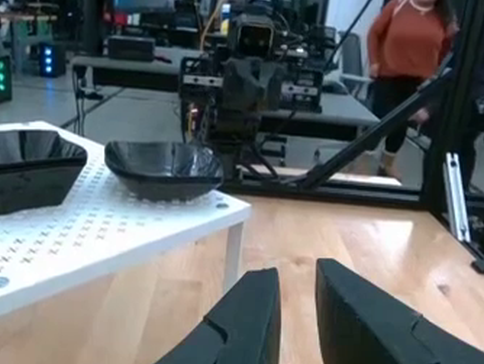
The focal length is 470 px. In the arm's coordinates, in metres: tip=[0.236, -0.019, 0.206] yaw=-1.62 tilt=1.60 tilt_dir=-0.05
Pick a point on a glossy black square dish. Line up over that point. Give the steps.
Glossy black square dish: at (13, 168)
Spot straight below the gripper: below the image
Gap right in the image: about -0.153 m
Gap up in the image: about 0.185 m
Image right, in the arm's axes = (cos(yaw), sin(yaw)) = (cos(-1.62), sin(-1.62)) = (-0.049, -0.999)
Image up, in the arm's axes = (-sin(yaw), cos(yaw)) = (0.999, -0.049)
Move = gap right * image right + gap up * image up = -0.153 * (-0.049, -0.999) + 0.185 * (0.999, -0.049) = (0.192, 0.144) m
Goal = tip + move = (0.236, -0.019) + (0.192, 0.144) = (0.428, 0.125) m
Length of the move = sqrt(0.192^2 + 0.144^2) = 0.240 m
Lined up to begin with (within 0.02 m)? 0.240 >= 0.02, so no
